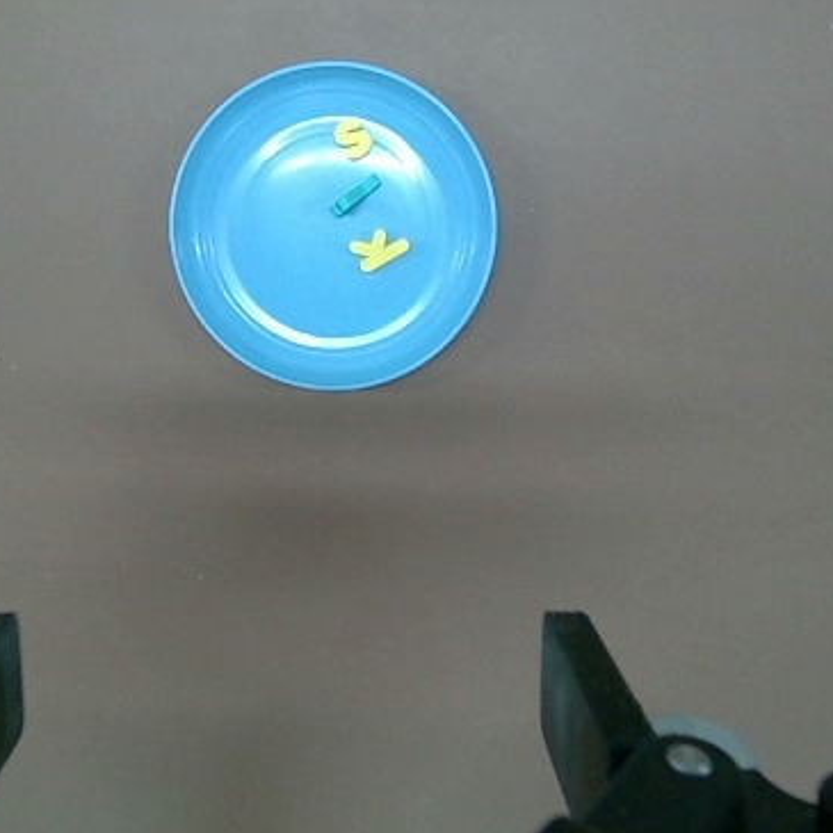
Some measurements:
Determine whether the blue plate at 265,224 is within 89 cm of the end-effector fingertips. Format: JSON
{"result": true}
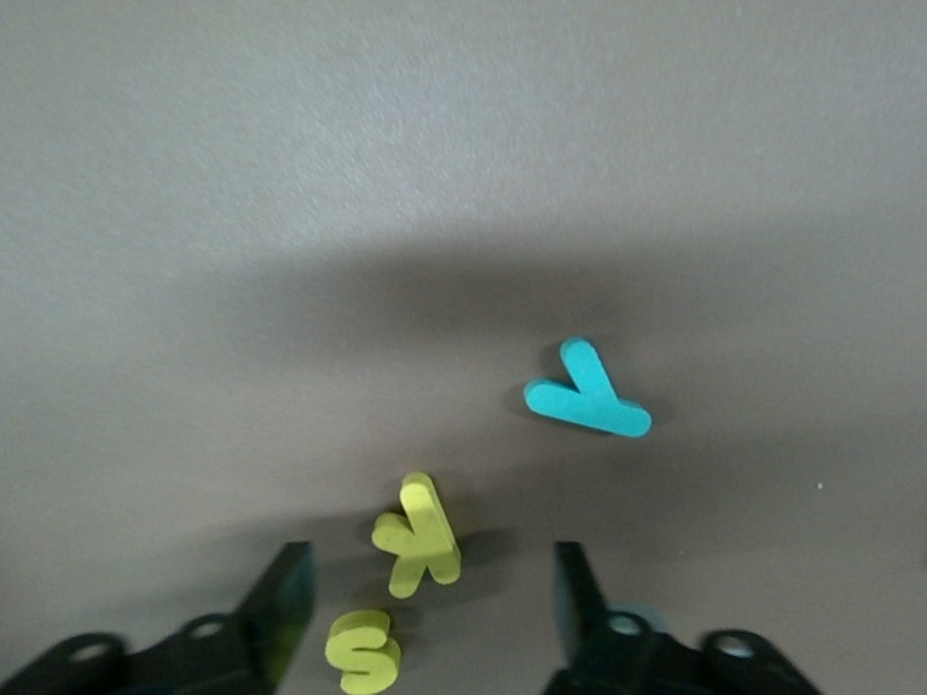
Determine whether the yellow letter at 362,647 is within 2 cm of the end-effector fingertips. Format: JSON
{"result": false}
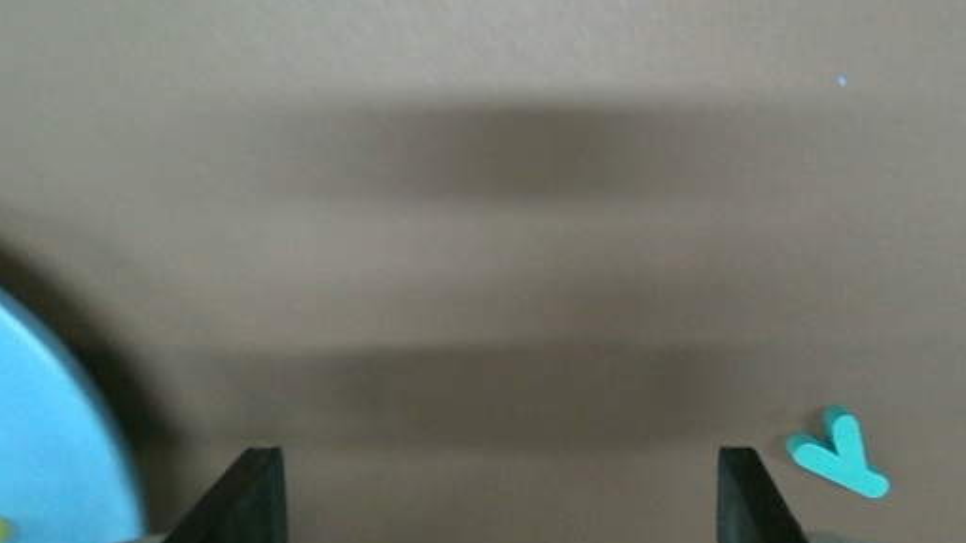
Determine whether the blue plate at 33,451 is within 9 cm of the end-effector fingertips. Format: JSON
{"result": false}
